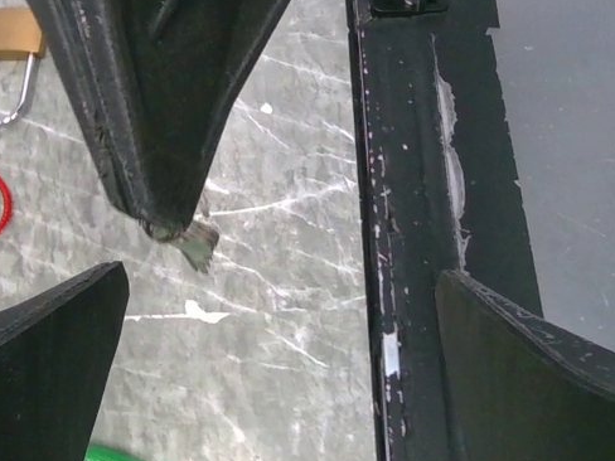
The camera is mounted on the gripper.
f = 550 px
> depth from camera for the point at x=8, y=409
I'd estimate 90 millimetres.
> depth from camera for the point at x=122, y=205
I'd estimate 108 millimetres.
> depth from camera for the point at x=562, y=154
I'd estimate 436 millimetres.
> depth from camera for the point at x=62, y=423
I'd estimate 111 millimetres.
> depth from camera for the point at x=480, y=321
I'd estimate 112 millimetres.
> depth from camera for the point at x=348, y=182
I'd estimate 435 millimetres.
